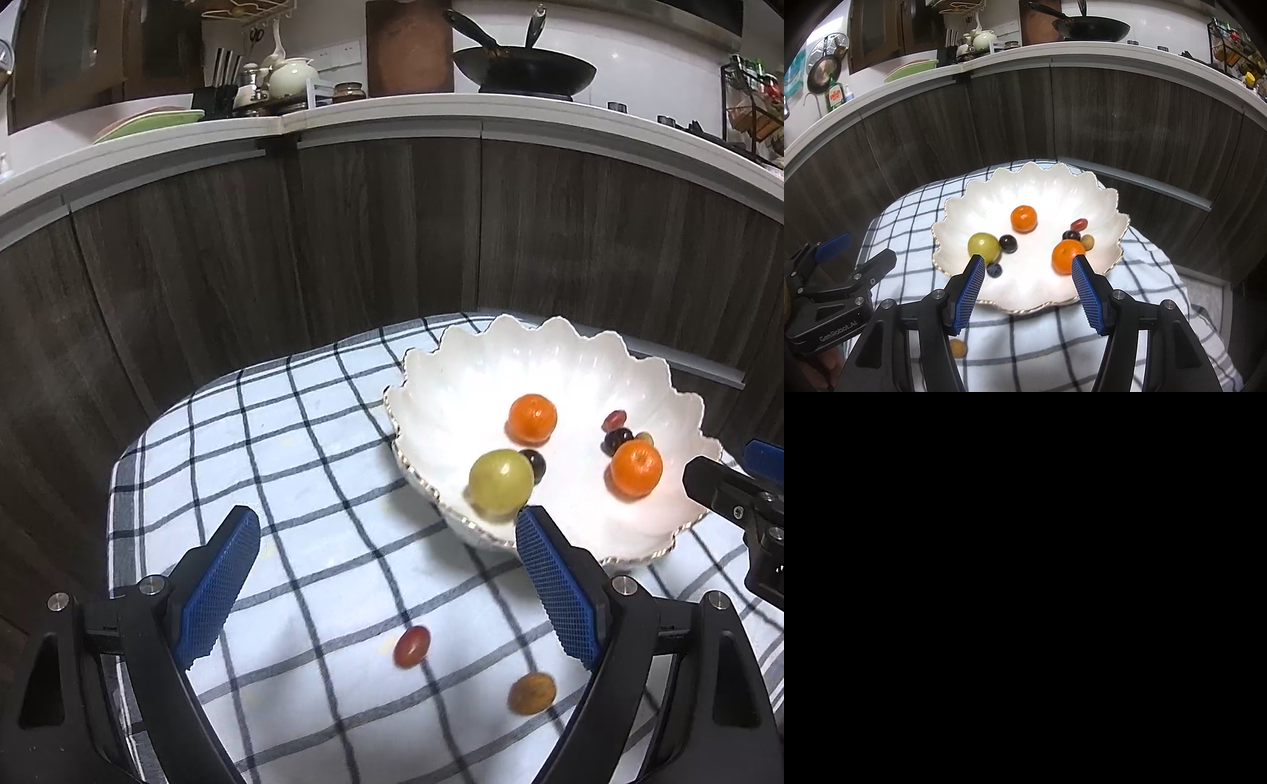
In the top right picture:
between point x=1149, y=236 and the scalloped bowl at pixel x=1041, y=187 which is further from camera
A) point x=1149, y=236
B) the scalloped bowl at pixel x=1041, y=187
A)
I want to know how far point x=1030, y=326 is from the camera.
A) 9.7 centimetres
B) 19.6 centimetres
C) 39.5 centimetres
B)
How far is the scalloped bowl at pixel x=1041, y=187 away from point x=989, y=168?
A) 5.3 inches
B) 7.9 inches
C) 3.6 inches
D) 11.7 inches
B)
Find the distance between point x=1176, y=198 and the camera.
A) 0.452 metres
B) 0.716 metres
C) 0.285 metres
A)
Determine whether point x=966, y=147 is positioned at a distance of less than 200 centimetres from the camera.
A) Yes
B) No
A)
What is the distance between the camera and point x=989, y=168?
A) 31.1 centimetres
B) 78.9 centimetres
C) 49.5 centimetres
C)
